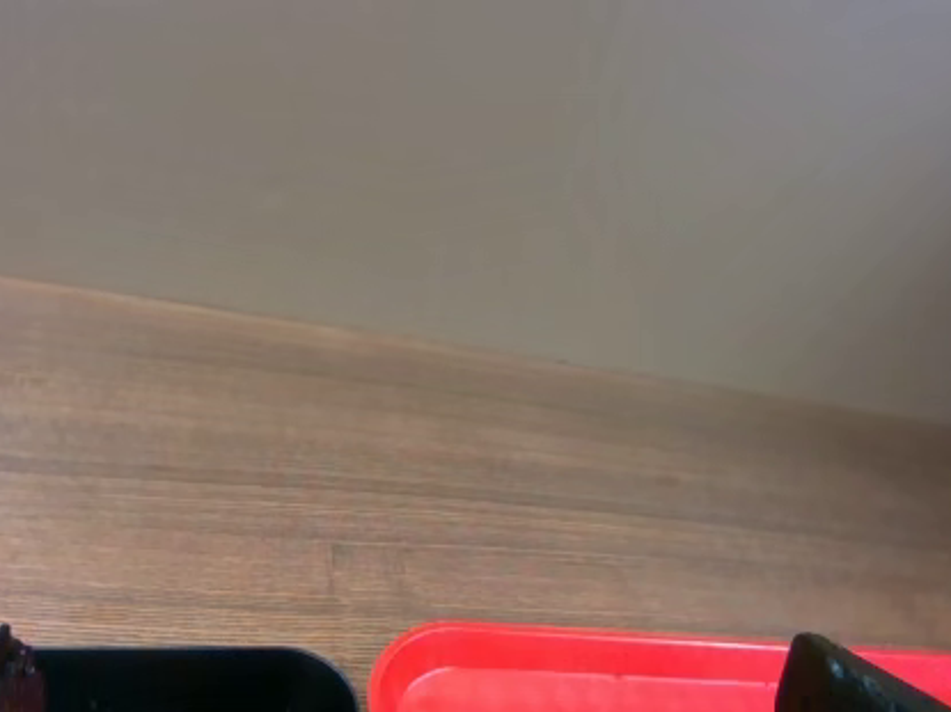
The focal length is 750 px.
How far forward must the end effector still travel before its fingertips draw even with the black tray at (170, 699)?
Around 117 millimeters forward.

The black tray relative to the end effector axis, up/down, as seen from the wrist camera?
Just 131 millimeters down.

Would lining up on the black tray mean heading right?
No

